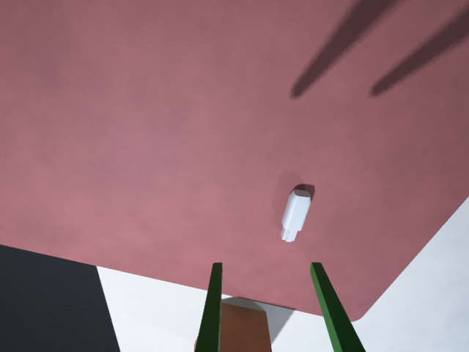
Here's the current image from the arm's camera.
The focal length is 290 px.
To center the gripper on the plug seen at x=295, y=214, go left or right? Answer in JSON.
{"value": "right"}
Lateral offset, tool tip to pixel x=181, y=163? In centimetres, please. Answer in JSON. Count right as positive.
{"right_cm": -6}
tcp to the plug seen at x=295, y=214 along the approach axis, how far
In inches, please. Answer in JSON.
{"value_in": 4}
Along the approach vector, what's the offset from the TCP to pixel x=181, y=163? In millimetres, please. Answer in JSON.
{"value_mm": 113}
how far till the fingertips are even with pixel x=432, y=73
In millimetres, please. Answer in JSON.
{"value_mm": 118}
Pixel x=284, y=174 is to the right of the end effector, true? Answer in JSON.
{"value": true}
